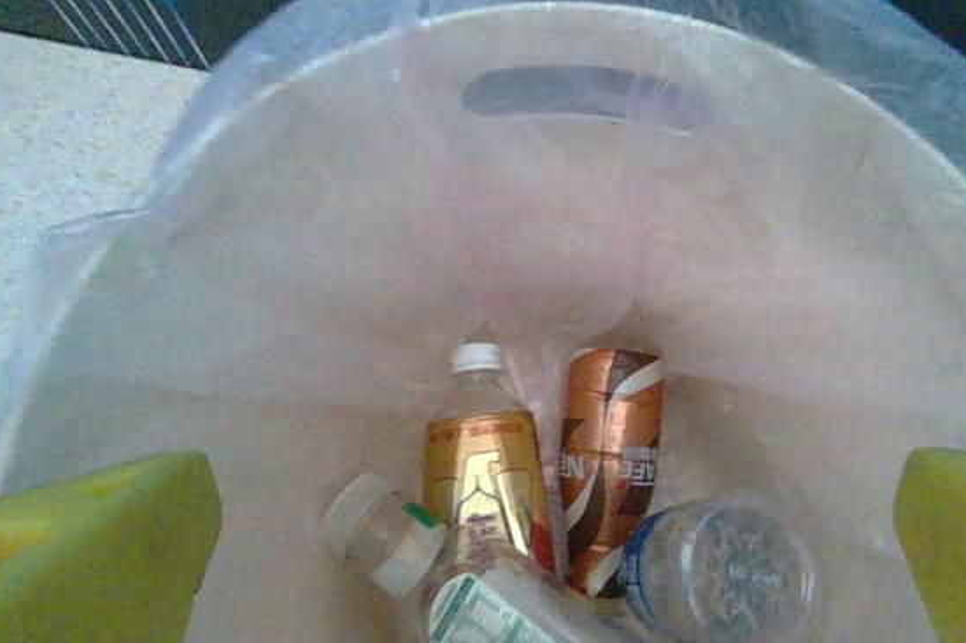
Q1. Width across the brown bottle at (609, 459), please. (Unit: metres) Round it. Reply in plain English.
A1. I'd put it at 0.05 m.

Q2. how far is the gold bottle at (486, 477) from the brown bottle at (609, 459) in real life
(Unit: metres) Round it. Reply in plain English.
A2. Estimated: 0.07 m.

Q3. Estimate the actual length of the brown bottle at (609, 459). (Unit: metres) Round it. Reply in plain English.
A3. Maybe 0.13 m.

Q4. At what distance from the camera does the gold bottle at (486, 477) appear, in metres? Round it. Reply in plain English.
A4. 0.37 m.

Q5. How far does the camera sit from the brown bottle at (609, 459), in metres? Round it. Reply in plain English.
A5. 0.38 m.

